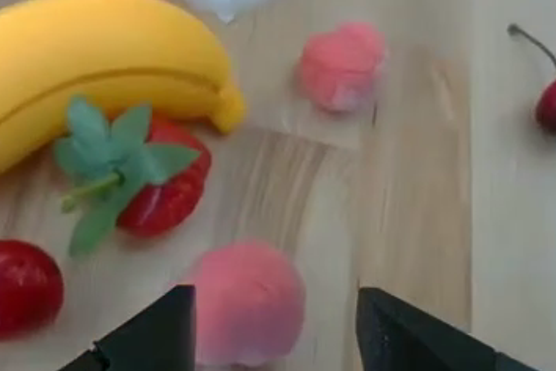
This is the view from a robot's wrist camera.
measured depth of the pink ball located at x=247, y=301 ... 134 millimetres
lateral and vertical end effector move to the yellow banana located at x=40, y=65 ... left by 56 millimetres, up by 48 millimetres
the yellow banana located at x=40, y=65 approach-axis distance ahead of gripper ... 29 millimetres
sideways and up-down end effector shift to the stemmed cherry located at x=7, y=288 ... left by 61 millimetres, up by 1 millimetre
distance from fingertips to the strawberry located at x=149, y=181 ... 42 millimetres
